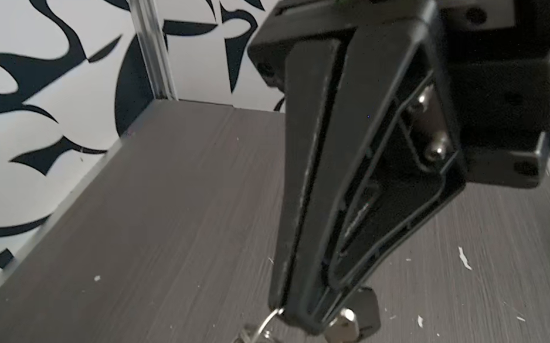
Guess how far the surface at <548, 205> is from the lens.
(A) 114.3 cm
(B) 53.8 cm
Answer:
B
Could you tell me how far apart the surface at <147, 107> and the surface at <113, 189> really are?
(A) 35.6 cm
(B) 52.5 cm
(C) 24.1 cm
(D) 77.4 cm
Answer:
C
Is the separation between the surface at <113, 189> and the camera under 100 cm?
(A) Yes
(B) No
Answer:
A
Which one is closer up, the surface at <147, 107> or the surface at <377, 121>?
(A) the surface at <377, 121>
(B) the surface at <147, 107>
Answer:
A
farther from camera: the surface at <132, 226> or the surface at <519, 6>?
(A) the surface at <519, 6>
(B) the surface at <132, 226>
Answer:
B
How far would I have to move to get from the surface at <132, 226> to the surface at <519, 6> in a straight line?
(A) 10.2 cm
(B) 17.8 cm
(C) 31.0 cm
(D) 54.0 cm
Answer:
D
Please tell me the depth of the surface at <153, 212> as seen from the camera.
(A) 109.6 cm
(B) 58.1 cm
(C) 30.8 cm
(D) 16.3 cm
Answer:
B
